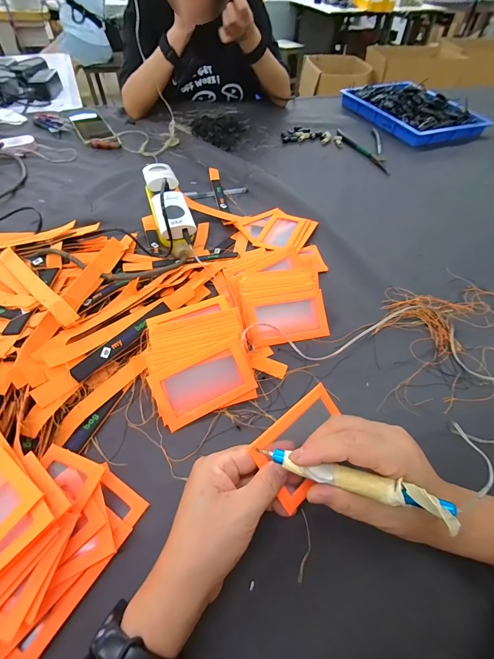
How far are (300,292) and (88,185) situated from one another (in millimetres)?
505

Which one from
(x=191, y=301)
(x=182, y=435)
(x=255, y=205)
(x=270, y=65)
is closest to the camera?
(x=182, y=435)

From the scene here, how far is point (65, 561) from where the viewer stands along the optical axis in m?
0.24

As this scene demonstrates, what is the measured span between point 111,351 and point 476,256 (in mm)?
945

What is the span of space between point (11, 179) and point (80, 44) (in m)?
1.75

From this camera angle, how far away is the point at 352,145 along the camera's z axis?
0.76 metres

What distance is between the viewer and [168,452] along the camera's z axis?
0.31 metres

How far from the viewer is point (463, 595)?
24.7cm

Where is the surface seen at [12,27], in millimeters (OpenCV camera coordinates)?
(-1337, -1717, 1729)

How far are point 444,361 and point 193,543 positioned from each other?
353mm

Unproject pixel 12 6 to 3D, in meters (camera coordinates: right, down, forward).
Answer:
(-1.300, -1.791, 1.684)

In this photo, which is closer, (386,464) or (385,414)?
(386,464)

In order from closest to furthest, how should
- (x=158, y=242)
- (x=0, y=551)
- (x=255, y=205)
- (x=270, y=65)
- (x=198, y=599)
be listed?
(x=198, y=599)
(x=0, y=551)
(x=158, y=242)
(x=255, y=205)
(x=270, y=65)

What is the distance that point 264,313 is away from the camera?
39.8cm

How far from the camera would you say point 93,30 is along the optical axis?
5.572ft

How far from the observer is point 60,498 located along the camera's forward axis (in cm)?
24.3

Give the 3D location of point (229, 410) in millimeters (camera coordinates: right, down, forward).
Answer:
(-19, 90, 339)

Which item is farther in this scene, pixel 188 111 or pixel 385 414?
pixel 188 111

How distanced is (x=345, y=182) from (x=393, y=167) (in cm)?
14.7

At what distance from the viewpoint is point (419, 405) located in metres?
0.35

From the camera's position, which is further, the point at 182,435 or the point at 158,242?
the point at 158,242

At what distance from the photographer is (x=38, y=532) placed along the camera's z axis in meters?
0.23

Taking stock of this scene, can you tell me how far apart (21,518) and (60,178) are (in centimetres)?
64.4
